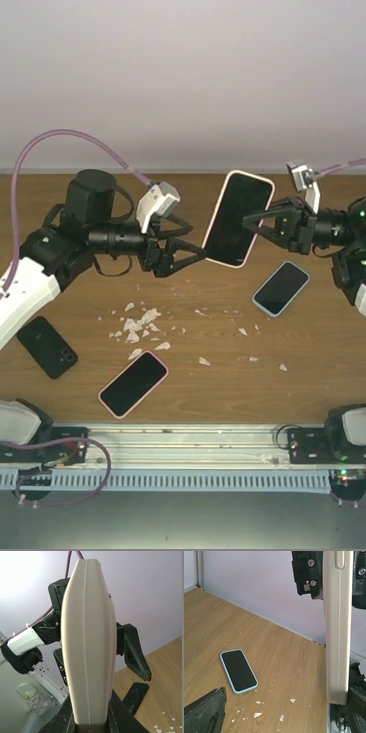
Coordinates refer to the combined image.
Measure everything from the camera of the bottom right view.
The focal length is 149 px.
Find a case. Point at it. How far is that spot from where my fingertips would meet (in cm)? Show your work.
Where the fingertips would meet: at (284, 697), depth ~ 9.5 cm
Case: at (338, 634), depth ~ 7.8 cm
Ahead = object depth - fingertip depth = 7.8 - 9.5 = -1.7 cm
Right of the fingertips ~ 2.8 cm
Down from the fingertips ~ -3.9 cm
Total distance = sqrt(ahead**2 + right**2 + down**2) = sqrt((-1.7)**2 + 2.8**2 + (-3.9)**2) = 5.1 cm
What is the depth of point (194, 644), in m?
0.483
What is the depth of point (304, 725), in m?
0.425
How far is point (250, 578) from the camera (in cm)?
66.9
